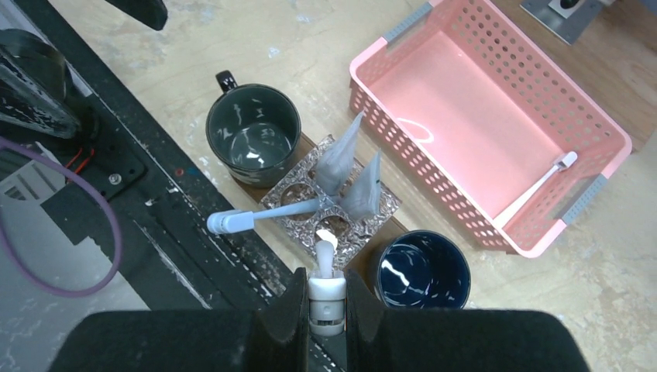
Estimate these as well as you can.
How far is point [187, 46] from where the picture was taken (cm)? 45.9
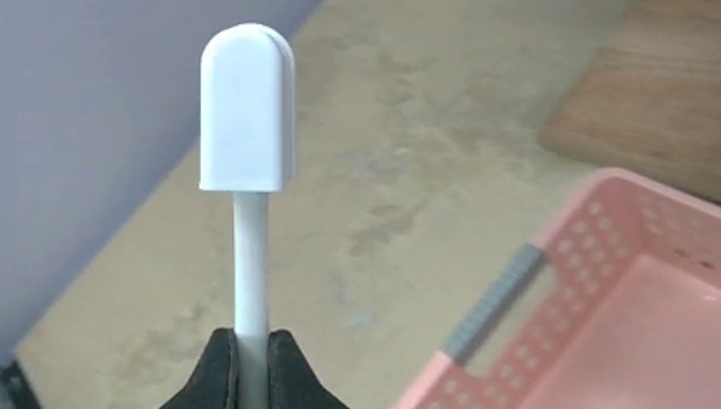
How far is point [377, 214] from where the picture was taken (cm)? 63.3
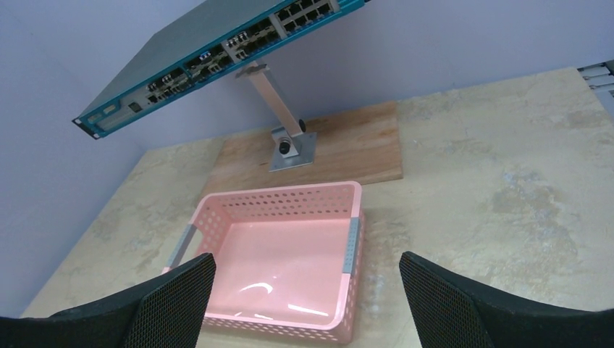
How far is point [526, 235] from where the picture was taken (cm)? 40.1
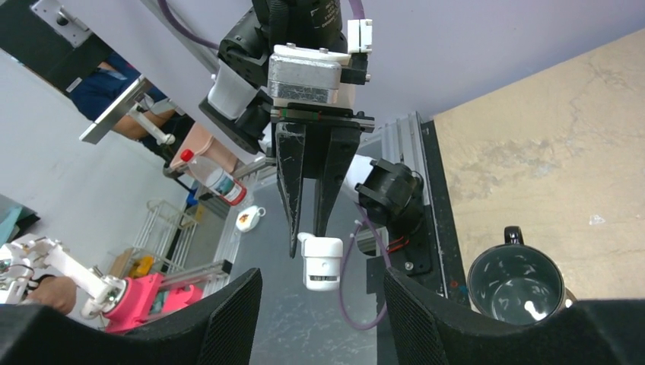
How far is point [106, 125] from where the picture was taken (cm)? 112.3
